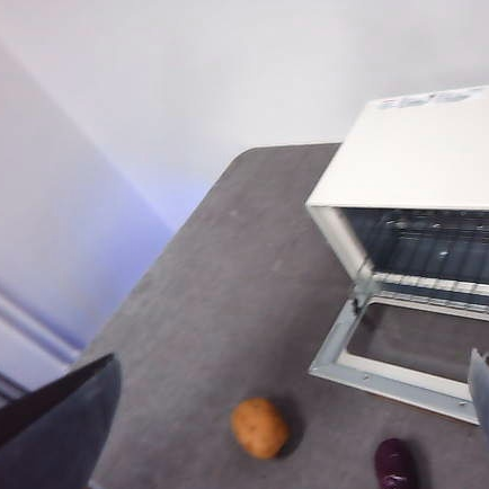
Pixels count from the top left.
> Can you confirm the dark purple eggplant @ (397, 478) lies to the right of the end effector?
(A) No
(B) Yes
B
